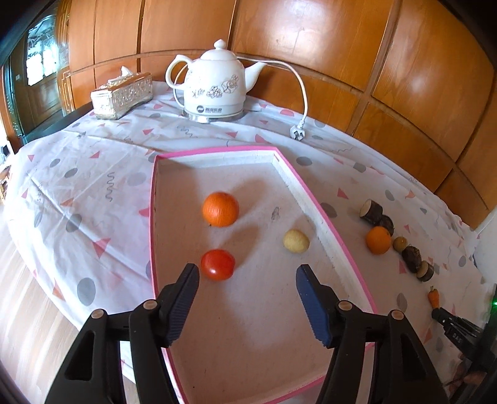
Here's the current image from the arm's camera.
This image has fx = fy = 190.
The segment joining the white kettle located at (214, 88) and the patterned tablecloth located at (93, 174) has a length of 11.0 inches.
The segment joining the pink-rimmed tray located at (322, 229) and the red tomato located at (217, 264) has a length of 5.1 inches.
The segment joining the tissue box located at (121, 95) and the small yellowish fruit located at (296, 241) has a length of 20.8 inches.
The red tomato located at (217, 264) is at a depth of 6.2 inches.
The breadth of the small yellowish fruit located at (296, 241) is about 1.1 inches.
